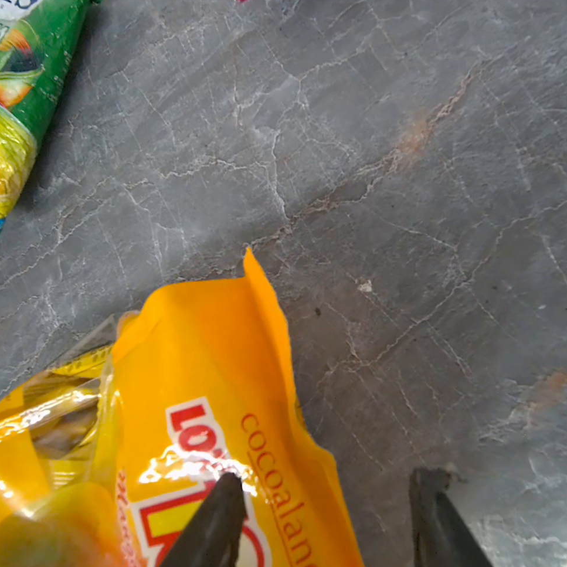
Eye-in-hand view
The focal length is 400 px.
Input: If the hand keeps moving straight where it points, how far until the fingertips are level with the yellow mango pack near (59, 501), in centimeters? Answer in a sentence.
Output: The fingertips would come level with the yellow mango pack near (59, 501) after a forward move of 2.7 cm.
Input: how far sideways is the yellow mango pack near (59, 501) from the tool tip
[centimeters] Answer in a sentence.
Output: Taken left-right from the claw, the yellow mango pack near (59, 501) is located 9.0 cm left.
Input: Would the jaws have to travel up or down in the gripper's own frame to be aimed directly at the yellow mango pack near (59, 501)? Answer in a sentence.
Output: For pointing at the yellow mango pack near (59, 501), the required vertical shift in gripper coordinates is down.
